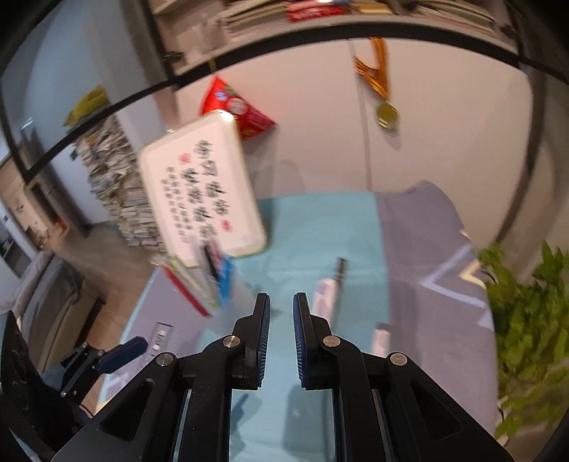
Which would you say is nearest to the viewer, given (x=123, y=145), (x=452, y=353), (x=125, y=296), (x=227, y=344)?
(x=227, y=344)

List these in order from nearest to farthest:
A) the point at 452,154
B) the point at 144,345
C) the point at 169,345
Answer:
the point at 144,345, the point at 169,345, the point at 452,154

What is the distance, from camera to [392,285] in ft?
0.856

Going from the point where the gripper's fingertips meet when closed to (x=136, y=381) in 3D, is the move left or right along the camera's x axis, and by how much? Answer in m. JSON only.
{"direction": "left", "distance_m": 0.051}

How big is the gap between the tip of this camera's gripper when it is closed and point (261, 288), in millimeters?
193

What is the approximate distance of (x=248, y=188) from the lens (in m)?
0.326

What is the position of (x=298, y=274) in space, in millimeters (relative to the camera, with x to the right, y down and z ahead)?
(23, 46, 316)

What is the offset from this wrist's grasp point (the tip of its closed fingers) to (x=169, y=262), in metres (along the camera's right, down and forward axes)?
(-0.122, -0.015, 0.083)

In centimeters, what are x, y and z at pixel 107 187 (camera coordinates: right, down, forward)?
(-109.1, -34.7, 100.7)

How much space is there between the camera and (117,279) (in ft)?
4.279

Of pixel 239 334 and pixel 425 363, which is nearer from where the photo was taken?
pixel 239 334

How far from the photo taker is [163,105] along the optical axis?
492mm

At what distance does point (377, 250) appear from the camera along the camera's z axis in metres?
0.306

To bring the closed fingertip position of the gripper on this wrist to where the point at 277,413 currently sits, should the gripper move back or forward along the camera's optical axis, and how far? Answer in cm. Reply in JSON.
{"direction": "forward", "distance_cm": 5.9}

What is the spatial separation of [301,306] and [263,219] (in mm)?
333

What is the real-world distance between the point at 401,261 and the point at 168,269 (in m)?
0.301

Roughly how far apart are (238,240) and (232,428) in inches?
11.06

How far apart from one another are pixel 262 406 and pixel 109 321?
1.426 meters

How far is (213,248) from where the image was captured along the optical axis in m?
0.230

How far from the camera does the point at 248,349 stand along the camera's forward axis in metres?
0.076

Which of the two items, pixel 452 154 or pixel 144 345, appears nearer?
pixel 144 345

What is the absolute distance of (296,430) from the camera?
6.67 inches

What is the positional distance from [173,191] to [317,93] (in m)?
0.399

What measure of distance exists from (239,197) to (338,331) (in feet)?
0.783

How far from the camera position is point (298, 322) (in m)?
0.095

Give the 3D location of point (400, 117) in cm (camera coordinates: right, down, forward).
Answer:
(28.8, -30.8, 41.5)

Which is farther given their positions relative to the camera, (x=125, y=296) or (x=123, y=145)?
(x=125, y=296)
